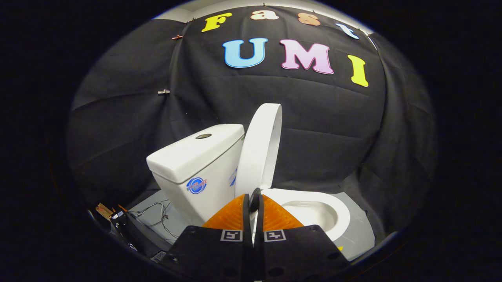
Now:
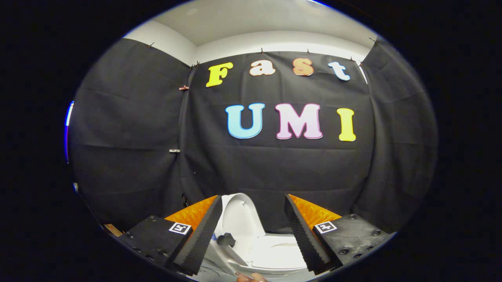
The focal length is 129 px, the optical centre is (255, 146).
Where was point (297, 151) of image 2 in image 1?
[306, 83]
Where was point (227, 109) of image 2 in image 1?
[225, 44]
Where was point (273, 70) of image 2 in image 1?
[276, 17]
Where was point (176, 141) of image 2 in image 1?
[166, 82]
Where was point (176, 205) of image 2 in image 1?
hidden
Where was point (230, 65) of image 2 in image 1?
[229, 14]
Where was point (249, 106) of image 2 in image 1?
[250, 40]
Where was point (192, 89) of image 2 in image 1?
[186, 37]
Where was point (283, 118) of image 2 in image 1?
[289, 51]
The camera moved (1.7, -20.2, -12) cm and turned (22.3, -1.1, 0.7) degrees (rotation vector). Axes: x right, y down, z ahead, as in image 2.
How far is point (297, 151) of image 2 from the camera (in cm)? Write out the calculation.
In image 1: (306, 83)
Lens distortion: too large to triangulate
Depth by eye ≈ 88.4 cm
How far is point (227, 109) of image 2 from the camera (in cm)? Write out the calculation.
In image 1: (225, 44)
Lens distortion: too large to triangulate
Depth by eye ≈ 104.9 cm
